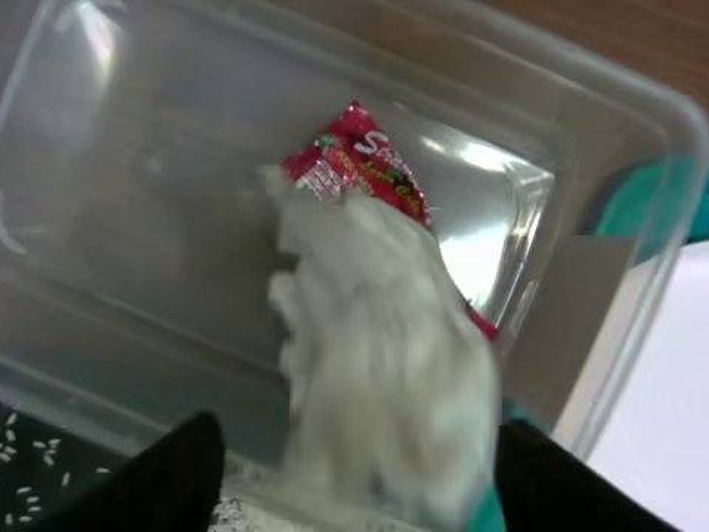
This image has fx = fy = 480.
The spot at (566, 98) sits 224 mm from the camera.
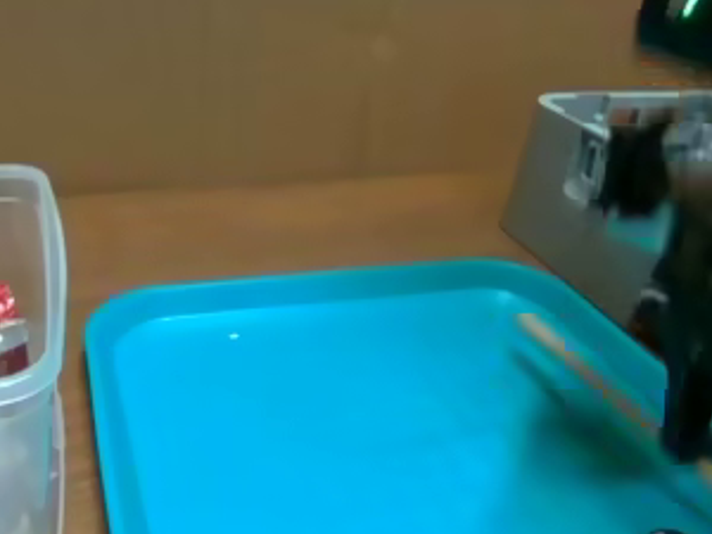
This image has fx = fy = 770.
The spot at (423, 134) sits 688 mm from the camera.
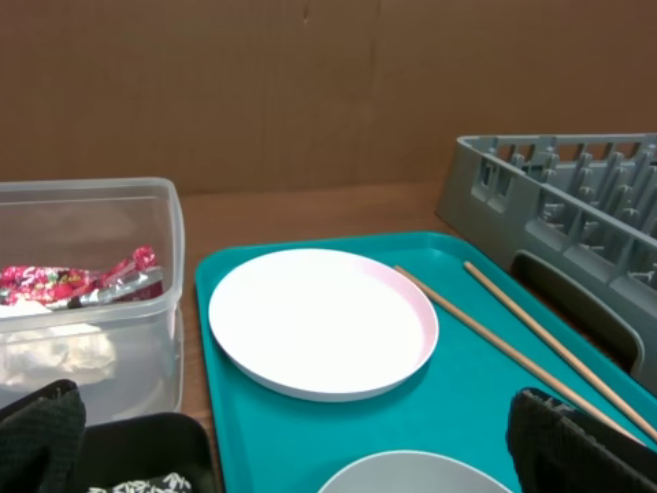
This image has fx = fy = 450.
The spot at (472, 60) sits 648 mm from the camera.
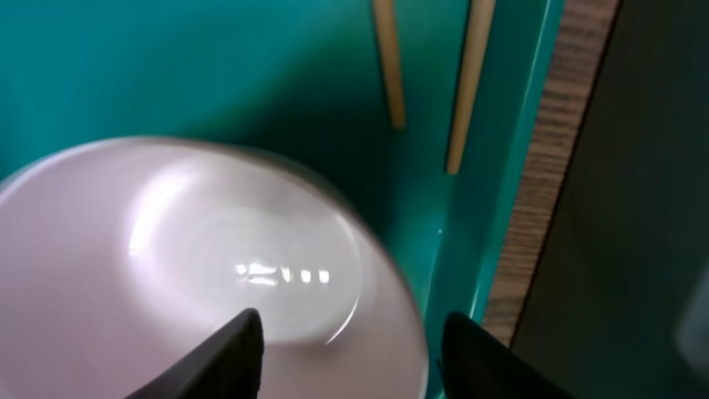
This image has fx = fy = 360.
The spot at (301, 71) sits 121 mm from the camera.
